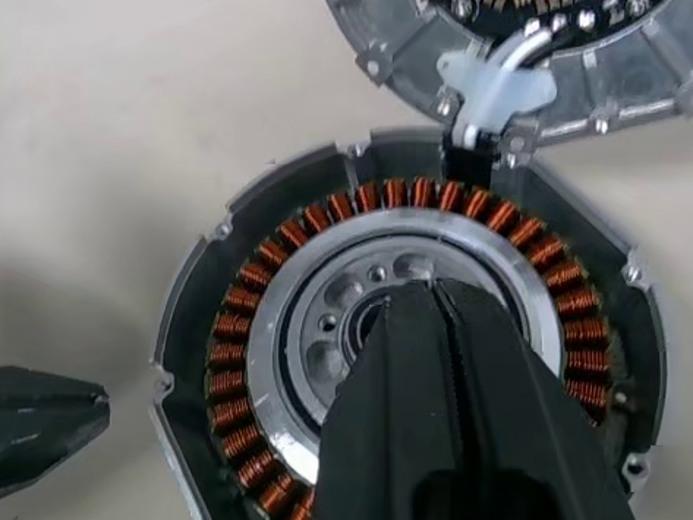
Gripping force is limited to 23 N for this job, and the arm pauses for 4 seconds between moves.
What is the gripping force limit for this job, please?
23 N

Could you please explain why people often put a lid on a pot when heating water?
A lid keeps heat and steam in, so the water boils sooner and uses less energy.

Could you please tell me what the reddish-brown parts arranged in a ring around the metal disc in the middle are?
Copper wire coils

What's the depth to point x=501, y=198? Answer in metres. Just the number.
0.124

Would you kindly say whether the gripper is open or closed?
The gripper looks open, with a wide gap between its two dark fingers.

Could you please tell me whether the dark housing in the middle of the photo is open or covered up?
The housing is open, so the parts inside it can be seen.

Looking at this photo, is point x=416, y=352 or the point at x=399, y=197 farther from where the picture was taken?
point at x=399, y=197

